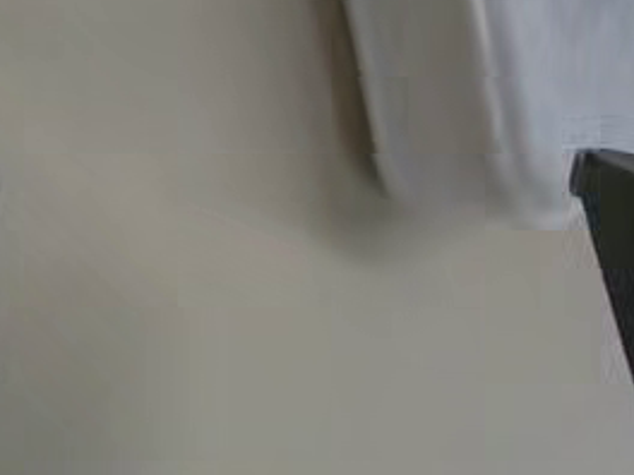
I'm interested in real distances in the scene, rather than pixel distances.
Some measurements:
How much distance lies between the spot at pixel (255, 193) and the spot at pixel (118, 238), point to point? 28 millimetres
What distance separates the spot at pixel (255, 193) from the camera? 142 millimetres
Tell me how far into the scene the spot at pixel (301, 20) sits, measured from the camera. 149 millimetres
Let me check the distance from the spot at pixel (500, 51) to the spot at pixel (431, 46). 10 millimetres
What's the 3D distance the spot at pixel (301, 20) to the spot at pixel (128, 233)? 49 millimetres
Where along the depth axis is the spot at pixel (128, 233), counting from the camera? 122 millimetres
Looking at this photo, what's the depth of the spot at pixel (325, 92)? 153 millimetres
